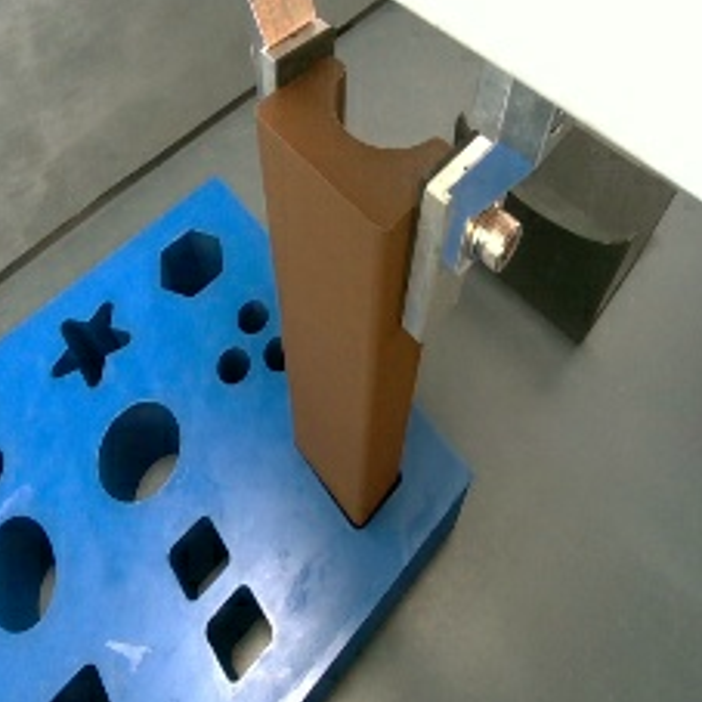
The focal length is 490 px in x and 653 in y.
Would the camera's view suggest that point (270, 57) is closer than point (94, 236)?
Yes

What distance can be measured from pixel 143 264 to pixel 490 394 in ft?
0.755

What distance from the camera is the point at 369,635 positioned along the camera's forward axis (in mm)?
244

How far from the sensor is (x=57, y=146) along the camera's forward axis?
1.218 ft

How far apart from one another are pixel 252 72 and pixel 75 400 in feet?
0.959

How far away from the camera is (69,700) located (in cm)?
20.9

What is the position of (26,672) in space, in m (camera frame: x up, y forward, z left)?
(-0.104, 0.203, 0.140)

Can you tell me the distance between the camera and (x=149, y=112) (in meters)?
0.405

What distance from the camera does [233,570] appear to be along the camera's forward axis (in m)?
0.221

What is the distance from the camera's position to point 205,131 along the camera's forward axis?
449mm

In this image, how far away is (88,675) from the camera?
8.28 inches

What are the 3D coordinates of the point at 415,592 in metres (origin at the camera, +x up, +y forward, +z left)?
(-0.098, 0.265, -0.035)

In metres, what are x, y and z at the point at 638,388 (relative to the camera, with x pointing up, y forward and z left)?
(-0.018, 0.317, -0.184)

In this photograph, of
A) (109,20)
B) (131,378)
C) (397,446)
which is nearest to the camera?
(397,446)

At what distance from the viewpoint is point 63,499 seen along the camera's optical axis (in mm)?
235

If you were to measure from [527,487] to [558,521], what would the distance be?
0.021 meters

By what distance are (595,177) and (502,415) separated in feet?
0.542

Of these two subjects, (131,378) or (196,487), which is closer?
(196,487)

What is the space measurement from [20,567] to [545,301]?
1.115 feet

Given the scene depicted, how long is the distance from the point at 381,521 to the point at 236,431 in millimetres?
82

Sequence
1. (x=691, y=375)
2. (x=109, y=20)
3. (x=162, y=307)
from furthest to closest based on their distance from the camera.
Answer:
(x=109, y=20)
(x=691, y=375)
(x=162, y=307)

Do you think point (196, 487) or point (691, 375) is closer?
point (196, 487)

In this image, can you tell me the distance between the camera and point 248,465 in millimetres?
243
